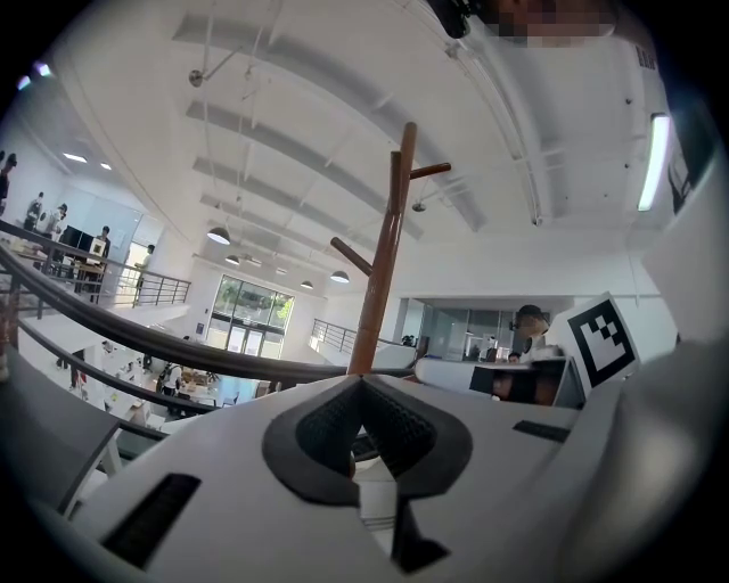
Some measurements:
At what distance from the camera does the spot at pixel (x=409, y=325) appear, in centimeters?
484.8 centimeters.
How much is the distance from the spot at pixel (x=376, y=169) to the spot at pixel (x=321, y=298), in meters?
5.254 meters.
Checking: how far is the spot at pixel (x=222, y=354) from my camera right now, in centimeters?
47.4 centimeters.
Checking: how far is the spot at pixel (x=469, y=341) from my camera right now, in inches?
168.1 inches.
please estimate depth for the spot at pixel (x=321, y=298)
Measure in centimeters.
686.6 centimeters.
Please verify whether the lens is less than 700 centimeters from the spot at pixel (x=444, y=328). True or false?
True.
